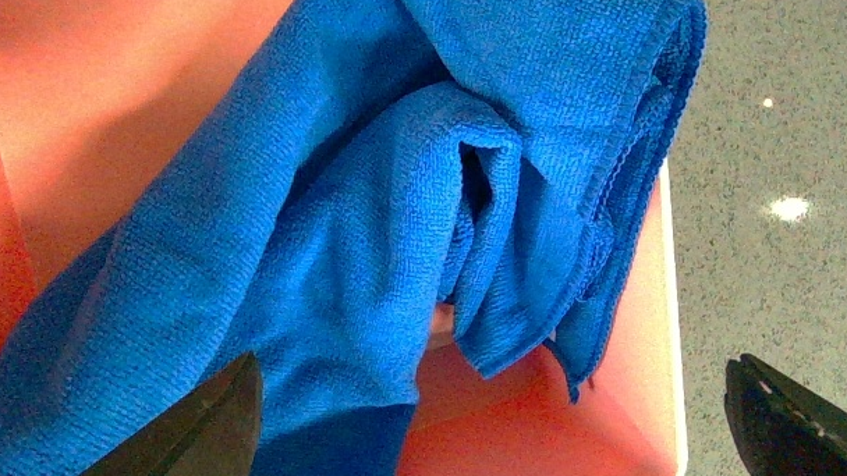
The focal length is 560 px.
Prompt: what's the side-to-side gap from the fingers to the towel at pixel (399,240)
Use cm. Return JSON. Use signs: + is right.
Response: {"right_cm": -2.2}

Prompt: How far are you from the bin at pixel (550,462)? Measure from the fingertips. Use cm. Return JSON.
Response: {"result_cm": 15.2}

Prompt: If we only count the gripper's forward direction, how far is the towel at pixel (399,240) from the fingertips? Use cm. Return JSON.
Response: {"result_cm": 8.7}

